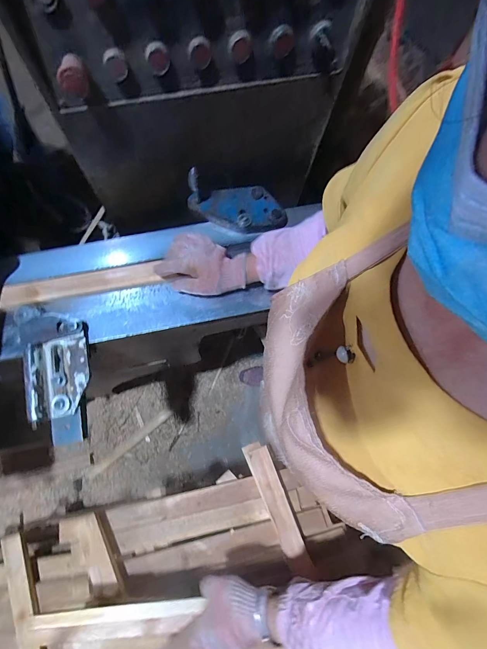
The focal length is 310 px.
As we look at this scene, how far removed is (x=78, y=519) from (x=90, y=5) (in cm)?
78.9

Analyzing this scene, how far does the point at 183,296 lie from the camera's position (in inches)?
24.38

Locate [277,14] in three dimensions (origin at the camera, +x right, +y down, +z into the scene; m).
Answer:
(0.040, -0.386, 0.429)

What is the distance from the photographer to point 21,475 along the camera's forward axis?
114.0cm

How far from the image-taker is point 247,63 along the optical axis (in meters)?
0.47

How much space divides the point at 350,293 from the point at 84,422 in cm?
52.3

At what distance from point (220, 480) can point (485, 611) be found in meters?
0.55

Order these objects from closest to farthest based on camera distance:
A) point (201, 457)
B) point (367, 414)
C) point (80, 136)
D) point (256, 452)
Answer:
point (367, 414) < point (80, 136) < point (256, 452) < point (201, 457)

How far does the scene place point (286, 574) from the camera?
531 millimetres

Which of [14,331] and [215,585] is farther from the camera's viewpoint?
[14,331]

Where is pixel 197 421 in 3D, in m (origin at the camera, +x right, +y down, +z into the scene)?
(-0.200, 0.423, 1.279)

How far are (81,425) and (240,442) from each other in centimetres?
85.8

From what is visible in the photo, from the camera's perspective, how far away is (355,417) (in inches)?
9.52

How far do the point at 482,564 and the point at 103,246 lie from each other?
677 millimetres

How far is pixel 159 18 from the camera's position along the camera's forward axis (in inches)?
15.52

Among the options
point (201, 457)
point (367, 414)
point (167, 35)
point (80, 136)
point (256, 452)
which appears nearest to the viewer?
point (367, 414)

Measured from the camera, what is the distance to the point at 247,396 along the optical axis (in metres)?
1.34

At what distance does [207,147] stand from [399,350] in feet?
1.62

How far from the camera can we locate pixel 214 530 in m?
0.58

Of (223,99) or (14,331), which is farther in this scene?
(14,331)

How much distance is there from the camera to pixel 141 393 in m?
1.28

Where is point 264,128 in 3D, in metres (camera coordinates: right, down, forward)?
(0.032, -0.325, 0.555)

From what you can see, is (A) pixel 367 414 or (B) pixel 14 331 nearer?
(A) pixel 367 414
